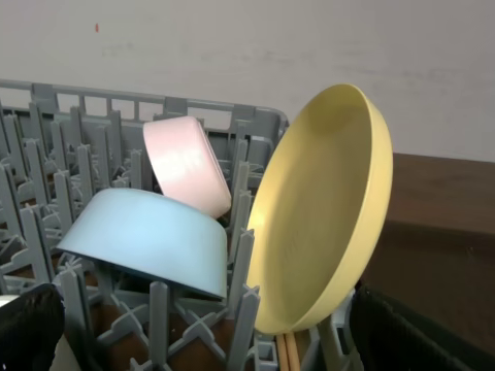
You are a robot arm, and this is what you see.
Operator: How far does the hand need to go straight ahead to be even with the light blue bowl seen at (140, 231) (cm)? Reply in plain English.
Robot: Ignoring sideways offset, the light blue bowl seen at (140, 231) is ahead of the fingertips along the approach axis by 8.8 cm.
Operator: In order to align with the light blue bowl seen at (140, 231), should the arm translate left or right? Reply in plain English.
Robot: To bring the tool in line with the light blue bowl seen at (140, 231), nudge it left.
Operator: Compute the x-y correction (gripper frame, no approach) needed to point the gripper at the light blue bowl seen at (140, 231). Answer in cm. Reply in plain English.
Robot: To center the light blue bowl seen at (140, 231) on the tool axis, the gripper moves 3.5 cm to the left and 3.4 cm down.
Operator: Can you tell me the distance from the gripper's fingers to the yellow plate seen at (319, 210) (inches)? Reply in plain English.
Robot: Right now, the yellow plate seen at (319, 210) is 7.2 in from the gripper tips.
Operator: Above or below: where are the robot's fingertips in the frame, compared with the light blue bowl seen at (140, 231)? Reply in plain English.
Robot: In the frame, the robot's fingertips are below the light blue bowl seen at (140, 231).
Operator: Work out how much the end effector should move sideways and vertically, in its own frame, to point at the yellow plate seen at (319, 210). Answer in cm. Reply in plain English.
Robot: The alignment correction needed for the yellow plate seen at (319, 210) in the gripper's own frame is 8.9 cm to the right and 5.8 cm down.
